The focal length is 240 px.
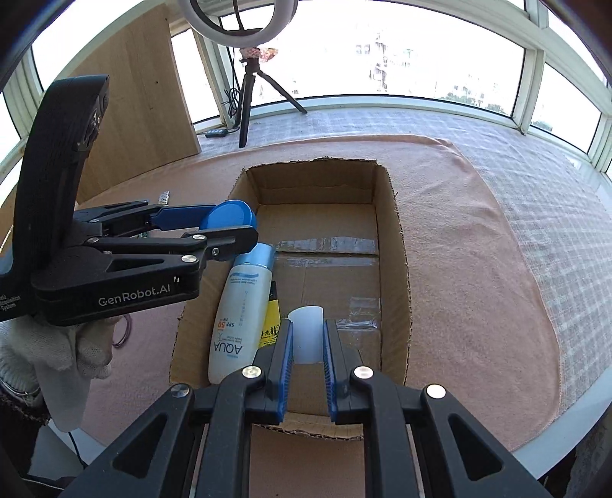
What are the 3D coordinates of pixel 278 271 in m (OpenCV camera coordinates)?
(-0.030, 0.006, 0.250)

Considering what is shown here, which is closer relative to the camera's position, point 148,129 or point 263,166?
point 263,166

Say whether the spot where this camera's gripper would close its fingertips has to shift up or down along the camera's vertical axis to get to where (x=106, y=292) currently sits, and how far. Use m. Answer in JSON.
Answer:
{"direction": "up", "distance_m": 0.026}

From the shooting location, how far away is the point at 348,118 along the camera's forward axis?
451 millimetres

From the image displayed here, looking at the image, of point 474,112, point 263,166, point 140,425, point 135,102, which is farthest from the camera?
point 474,112

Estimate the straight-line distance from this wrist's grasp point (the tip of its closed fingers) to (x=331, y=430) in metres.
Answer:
0.07

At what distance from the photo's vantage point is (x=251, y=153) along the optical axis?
404mm

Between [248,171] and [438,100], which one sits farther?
[438,100]

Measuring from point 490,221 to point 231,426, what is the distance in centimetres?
35.9

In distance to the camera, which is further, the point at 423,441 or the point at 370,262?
the point at 370,262

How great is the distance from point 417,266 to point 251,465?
10.27 inches

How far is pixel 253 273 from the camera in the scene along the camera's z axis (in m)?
0.22

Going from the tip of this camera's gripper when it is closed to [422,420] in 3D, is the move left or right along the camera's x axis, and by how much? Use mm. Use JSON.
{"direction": "right", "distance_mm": 36}

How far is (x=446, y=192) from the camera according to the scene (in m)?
0.29

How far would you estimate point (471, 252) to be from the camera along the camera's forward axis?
0.773 feet

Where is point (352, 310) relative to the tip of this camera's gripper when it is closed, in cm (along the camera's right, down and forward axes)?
(4.1, 0.5, 8.8)

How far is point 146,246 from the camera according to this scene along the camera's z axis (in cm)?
9.6

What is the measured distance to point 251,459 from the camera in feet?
0.51

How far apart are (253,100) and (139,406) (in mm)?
680

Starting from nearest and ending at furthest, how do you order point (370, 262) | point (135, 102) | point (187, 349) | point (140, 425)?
point (140, 425)
point (187, 349)
point (370, 262)
point (135, 102)

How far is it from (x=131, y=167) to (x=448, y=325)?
2.376ft

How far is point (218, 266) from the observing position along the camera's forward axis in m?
0.22

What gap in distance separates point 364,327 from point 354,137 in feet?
1.14

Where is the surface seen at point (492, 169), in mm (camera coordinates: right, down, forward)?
(356, -184, 321)

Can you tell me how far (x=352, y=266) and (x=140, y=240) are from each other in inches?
7.74

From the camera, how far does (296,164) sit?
0.26 meters

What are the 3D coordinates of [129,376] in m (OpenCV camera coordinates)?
(-0.217, 0.134, 0.204)
